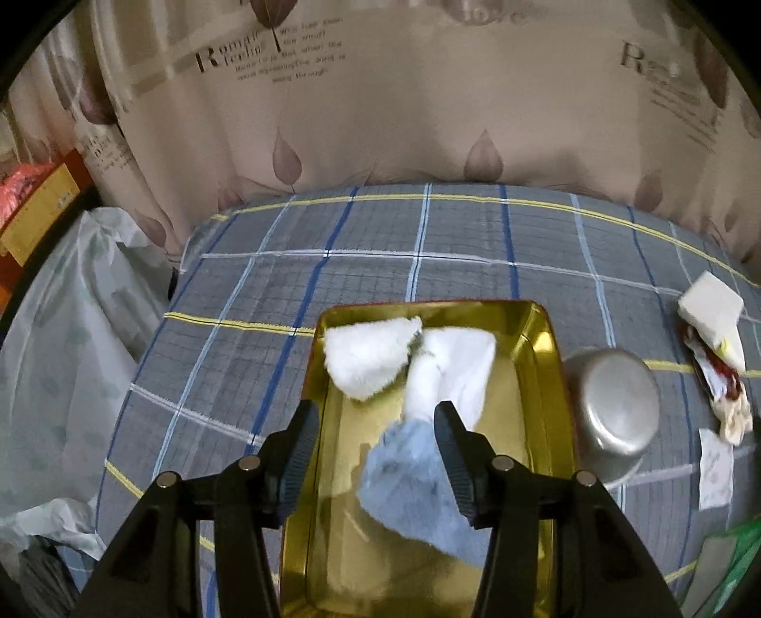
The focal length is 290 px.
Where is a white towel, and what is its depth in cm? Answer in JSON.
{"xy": [371, 356], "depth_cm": 18.6}
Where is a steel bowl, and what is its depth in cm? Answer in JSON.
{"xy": [614, 409], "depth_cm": 14.8}
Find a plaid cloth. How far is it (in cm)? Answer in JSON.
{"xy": [380, 266], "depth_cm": 30.3}
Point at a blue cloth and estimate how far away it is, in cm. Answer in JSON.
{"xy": [409, 484], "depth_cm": 15.6}
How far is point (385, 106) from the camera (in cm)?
28.2
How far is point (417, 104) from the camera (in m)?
0.272
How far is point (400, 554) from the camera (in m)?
0.157
